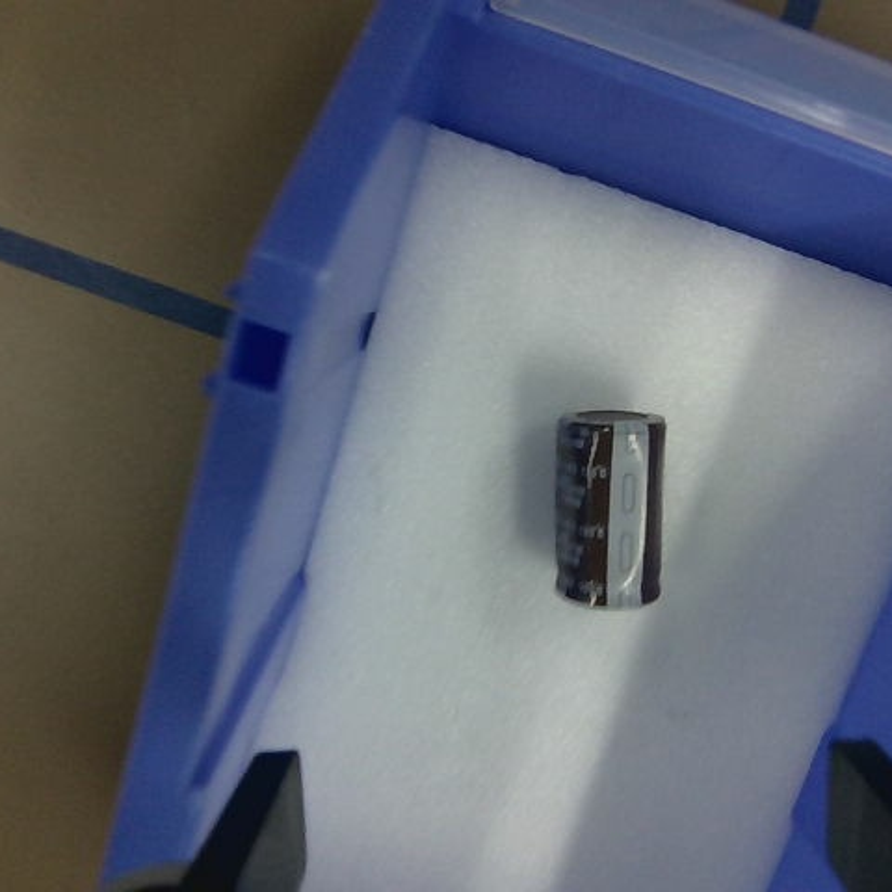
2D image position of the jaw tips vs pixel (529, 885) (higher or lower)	higher
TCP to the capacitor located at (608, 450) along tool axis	3.7in
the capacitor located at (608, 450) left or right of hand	right
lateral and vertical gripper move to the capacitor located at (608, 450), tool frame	0.8in right / 1.9in up
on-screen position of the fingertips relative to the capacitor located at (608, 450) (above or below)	below
